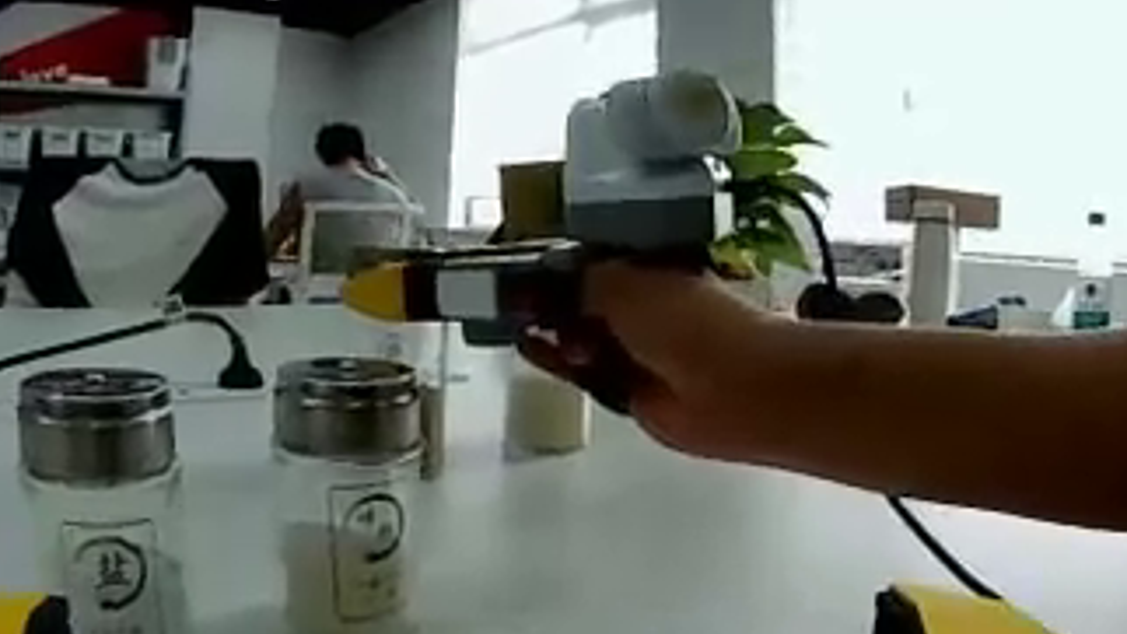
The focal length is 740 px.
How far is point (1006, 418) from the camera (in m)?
0.198
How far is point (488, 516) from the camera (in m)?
0.335
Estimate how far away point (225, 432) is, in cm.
44.0
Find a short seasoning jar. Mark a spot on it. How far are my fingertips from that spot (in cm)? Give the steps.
Where the fingertips would meet: at (464, 565), depth ≈ 12.4 cm
Short seasoning jar: at (351, 415), depth ≈ 20.3 cm
Forward = object depth - fingertip depth = 20.3 - 12.4 = 7.9 cm
Right of the fingertips ≈ -3.3 cm
Down from the fingertips ≈ -1.3 cm
Total distance = sqrt(forward^2 + right^2 + down^2) = sqrt(7.9^2 + (-3.3)^2 + (-1.3)^2) = 8.7 cm
